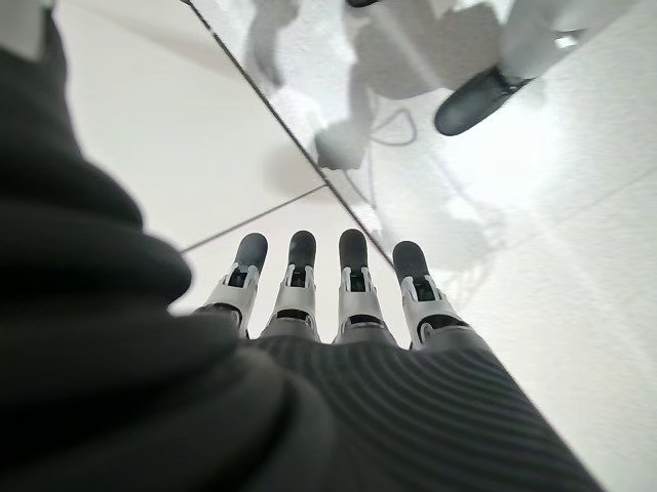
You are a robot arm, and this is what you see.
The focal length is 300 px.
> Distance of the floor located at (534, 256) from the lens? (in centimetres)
About 54.0 cm
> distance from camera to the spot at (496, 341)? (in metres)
About 0.597 m
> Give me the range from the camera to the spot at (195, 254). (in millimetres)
About 246 mm
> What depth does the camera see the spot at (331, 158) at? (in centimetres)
About 59.6 cm
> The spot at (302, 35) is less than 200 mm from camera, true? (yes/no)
No
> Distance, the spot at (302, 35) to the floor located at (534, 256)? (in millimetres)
About 572 mm
